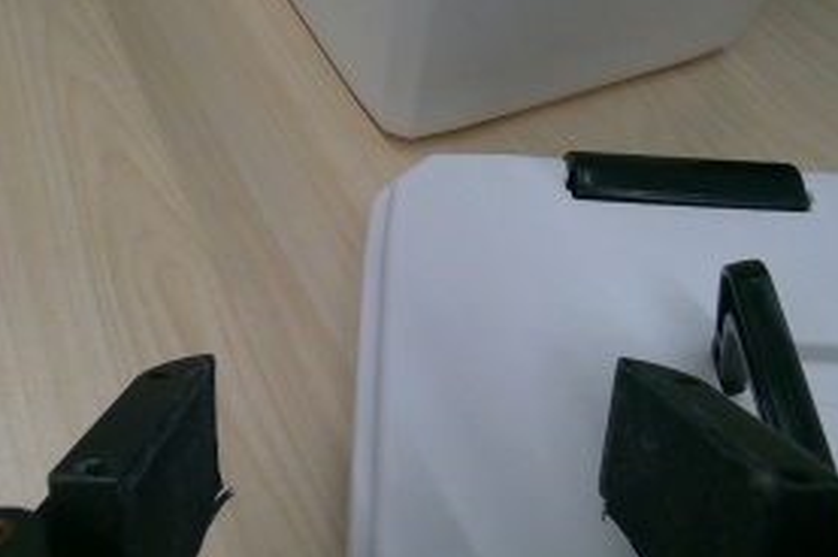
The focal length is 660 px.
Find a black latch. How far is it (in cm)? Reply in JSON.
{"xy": [685, 180], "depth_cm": 18.5}
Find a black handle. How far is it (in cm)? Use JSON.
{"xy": [772, 358], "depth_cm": 13.0}
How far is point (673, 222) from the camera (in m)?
0.180
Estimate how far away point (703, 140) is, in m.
0.236
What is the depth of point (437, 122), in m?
0.220
